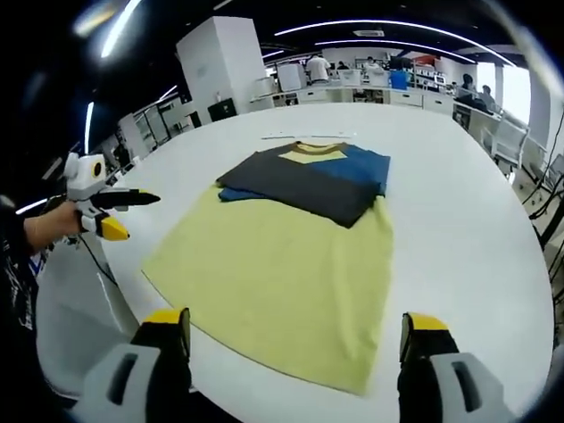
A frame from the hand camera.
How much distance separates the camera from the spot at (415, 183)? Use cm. Maybe 25.2 centimetres.
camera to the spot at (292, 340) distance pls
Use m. 0.142 metres from the camera.
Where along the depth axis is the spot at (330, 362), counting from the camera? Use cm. 11.8 centimetres.
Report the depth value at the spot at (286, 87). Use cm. The camera is 216.9 centimetres from the spot at (286, 87).
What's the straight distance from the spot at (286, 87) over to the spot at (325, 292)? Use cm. Straight line: 268.5 centimetres.
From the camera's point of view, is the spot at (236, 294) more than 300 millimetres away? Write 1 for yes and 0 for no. 0
